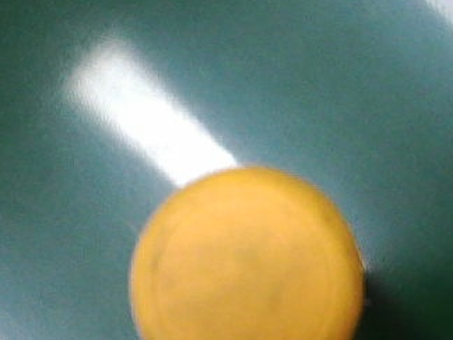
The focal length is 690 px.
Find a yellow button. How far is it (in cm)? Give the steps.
Pixel: (246, 270)
Edge pixels: (129, 285), (362, 285)
Apparent span = 362 - 129 = 233 px
True span ≈ 4.0 cm
Depth = focal length * true span / apparent span = 690 * 4.0 / 233 = 11.8 cm
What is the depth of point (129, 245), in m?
0.19
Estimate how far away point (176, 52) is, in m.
0.19
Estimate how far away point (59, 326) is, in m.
0.19
